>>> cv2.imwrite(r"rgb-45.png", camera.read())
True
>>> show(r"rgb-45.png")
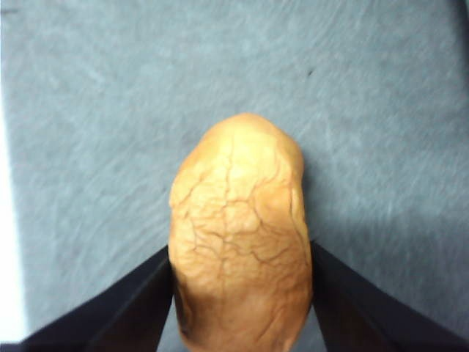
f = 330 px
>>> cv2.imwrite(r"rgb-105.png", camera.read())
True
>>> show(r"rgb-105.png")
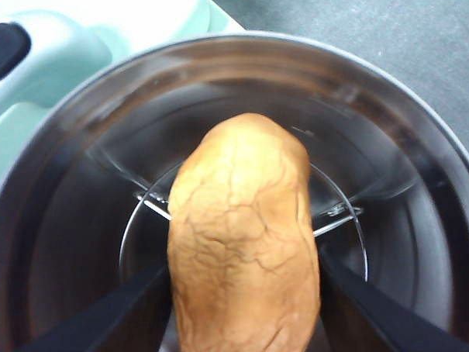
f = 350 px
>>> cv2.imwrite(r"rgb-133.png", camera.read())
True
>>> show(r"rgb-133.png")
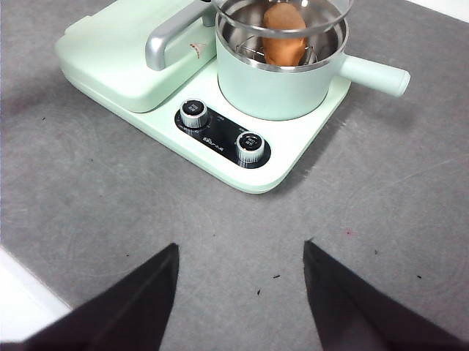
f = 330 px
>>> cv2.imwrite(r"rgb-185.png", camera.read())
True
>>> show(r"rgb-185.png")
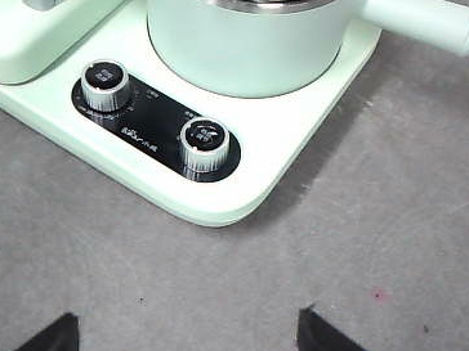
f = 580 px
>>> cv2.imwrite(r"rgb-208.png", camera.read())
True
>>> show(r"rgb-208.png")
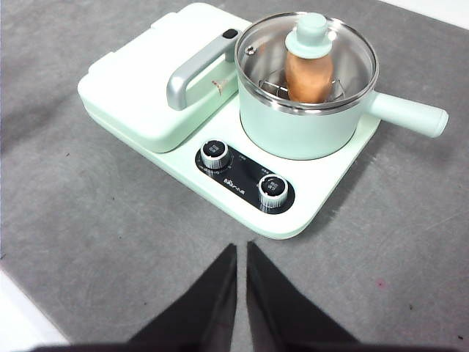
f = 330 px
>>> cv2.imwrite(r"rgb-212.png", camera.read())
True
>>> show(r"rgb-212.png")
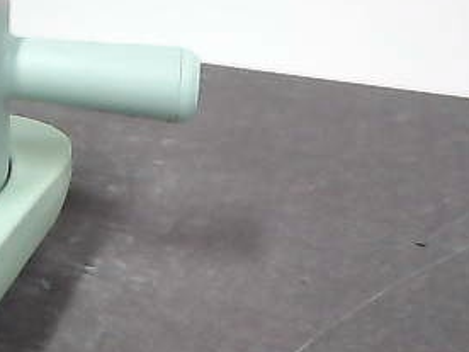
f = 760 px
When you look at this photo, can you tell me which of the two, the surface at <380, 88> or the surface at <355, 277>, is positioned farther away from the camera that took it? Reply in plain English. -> That would be the surface at <380, 88>.
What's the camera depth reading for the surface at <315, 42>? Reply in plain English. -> Looks like 71.8 centimetres.
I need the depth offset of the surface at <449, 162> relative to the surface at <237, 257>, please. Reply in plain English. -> Close to 15.9 centimetres.
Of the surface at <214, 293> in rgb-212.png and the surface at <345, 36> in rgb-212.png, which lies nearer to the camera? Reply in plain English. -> I'd say the surface at <214, 293> in rgb-212.png.
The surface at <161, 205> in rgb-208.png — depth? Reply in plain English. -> It's about 43.6 centimetres away.
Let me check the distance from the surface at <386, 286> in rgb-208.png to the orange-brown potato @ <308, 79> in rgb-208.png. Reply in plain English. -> My estimate is 24.8 centimetres.
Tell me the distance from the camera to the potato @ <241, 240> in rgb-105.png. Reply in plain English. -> Depth: 10.1 centimetres.
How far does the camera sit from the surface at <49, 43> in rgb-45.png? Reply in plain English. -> 15.4 centimetres.
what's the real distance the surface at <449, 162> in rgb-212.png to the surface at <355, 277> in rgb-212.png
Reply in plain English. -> Somewhere around 19.6 centimetres.
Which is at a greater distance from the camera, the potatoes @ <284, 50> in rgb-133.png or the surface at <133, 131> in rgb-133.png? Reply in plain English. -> The surface at <133, 131> in rgb-133.png is more distant.
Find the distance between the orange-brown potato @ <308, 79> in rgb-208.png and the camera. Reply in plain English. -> It's 36.8 centimetres away.
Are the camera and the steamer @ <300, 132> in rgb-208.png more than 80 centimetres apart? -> No.
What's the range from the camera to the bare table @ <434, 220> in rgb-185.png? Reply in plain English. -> Maybe 45.3 centimetres.
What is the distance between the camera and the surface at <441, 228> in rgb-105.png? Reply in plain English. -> I'd say 10.7 centimetres.
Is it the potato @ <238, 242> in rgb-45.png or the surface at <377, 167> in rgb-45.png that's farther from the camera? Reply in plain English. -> It's the surface at <377, 167> in rgb-45.png.
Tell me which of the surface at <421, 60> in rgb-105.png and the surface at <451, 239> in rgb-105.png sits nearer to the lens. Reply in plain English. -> The nearer one is the surface at <451, 239> in rgb-105.png.
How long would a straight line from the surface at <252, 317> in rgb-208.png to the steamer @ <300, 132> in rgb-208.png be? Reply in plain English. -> My estimate is 27.5 centimetres.
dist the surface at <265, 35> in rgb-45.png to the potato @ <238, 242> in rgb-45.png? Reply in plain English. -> ~10.7 centimetres
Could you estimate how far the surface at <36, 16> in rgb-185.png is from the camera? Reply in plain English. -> It's 40.3 centimetres away.
